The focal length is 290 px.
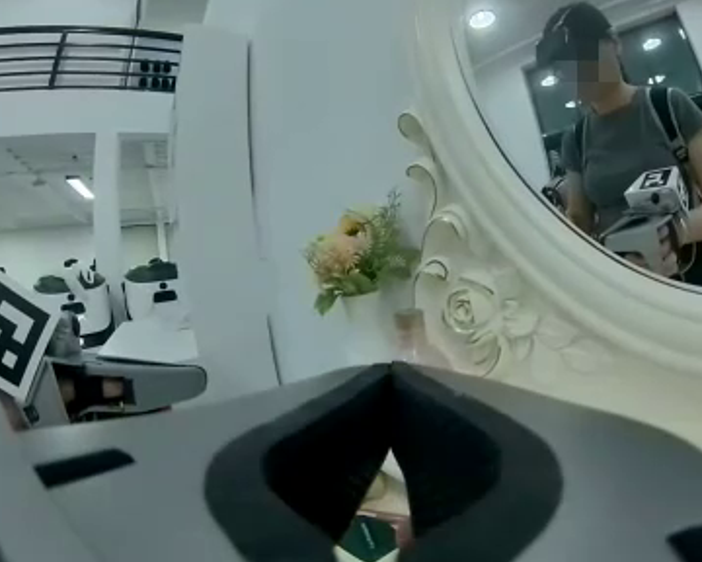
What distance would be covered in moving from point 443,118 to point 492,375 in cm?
26.7

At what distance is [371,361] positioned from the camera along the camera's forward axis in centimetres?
40.0

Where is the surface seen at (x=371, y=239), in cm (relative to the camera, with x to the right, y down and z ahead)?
(2.6, -5.3, 37.3)

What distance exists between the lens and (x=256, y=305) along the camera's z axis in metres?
0.97

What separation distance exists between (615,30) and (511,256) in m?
0.22

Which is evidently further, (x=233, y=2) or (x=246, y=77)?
(x=233, y=2)

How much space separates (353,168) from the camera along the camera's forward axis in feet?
1.55

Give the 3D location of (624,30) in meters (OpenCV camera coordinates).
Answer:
(0.222, -0.196, 0.121)

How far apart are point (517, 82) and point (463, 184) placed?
0.12 metres

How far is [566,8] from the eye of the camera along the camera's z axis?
150mm

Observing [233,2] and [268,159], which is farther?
[233,2]

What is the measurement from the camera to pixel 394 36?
327mm

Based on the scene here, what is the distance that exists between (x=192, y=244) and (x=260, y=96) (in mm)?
517

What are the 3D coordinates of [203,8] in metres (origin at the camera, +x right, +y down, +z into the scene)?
(-1.910, -3.101, 2.442)

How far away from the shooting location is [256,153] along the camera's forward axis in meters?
0.90

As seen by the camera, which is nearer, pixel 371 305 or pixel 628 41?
pixel 628 41

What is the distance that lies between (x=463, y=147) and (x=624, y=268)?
0.17m

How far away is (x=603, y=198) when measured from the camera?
0.18m

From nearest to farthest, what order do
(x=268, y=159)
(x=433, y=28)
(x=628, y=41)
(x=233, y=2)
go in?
(x=628, y=41) < (x=433, y=28) < (x=268, y=159) < (x=233, y=2)

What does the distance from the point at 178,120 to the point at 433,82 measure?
0.91 m

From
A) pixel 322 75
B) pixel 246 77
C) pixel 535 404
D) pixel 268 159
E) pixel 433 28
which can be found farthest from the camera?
pixel 246 77

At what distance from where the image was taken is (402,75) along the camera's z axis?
33.6 cm

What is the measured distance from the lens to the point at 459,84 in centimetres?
24.0
